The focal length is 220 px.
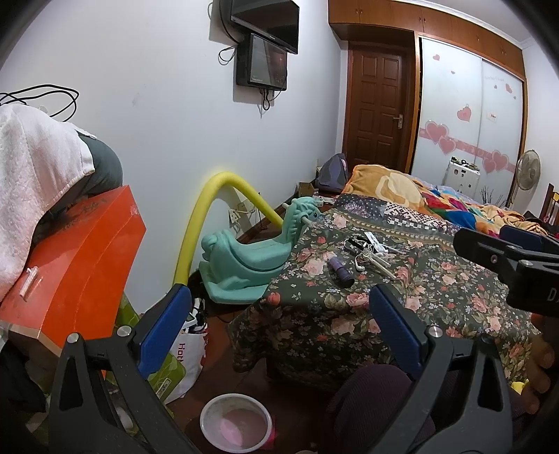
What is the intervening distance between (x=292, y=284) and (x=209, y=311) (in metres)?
0.654

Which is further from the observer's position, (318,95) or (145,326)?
(318,95)

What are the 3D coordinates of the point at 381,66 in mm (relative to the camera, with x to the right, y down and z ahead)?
(1382, -2142, 2069)

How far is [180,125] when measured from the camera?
0.721 m

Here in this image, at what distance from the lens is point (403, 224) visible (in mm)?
674

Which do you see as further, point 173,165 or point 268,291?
point 173,165

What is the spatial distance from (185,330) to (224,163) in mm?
801

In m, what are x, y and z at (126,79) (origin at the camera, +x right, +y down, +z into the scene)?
(-0.500, -0.475, 0.442)

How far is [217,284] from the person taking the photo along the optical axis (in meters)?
0.880

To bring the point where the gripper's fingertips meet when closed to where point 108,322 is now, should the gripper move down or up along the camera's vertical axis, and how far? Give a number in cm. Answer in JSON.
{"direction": "down", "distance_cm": 7.2}

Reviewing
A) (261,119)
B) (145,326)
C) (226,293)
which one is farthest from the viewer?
(261,119)

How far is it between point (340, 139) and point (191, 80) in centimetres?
257.1

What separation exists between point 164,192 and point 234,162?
46.1cm

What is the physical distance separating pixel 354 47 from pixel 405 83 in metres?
0.868

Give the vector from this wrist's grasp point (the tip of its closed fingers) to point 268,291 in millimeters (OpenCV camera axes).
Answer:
(-21, 99, 286)

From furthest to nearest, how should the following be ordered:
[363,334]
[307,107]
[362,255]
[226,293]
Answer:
[307,107] → [226,293] → [362,255] → [363,334]

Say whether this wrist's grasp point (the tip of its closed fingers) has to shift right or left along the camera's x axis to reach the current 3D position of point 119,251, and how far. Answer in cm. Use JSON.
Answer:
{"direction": "left", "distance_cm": 21.2}

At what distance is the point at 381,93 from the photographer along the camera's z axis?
2.267 m

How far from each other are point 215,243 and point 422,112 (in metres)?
2.332

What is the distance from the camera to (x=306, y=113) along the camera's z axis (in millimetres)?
1735

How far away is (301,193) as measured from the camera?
1891 mm

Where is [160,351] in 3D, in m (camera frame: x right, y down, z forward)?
(-0.051, 0.054, 0.070)

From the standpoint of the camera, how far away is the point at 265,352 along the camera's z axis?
20.44 inches

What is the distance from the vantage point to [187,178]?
84.4cm

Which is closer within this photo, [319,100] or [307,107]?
[307,107]

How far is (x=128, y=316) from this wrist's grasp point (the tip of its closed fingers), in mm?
270

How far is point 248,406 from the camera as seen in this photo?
17.93 inches
